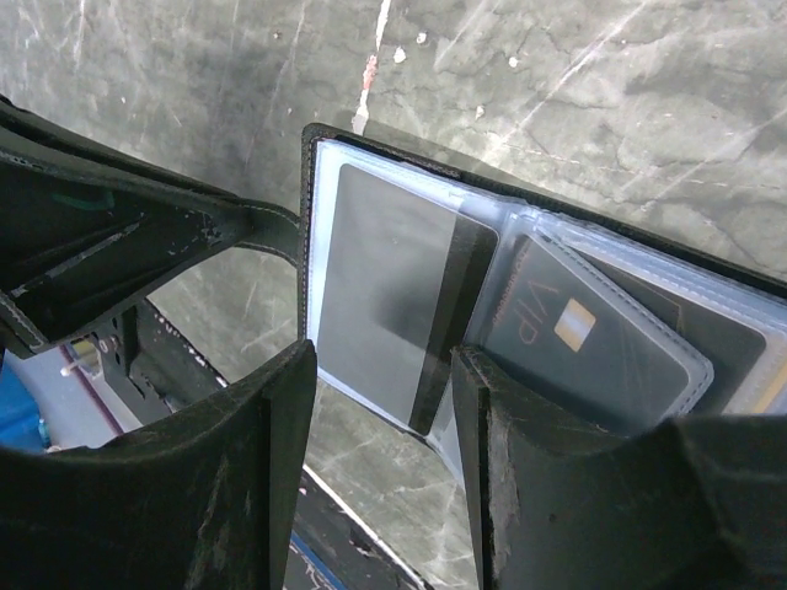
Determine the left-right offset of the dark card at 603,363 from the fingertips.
Just about 5.3 cm right.
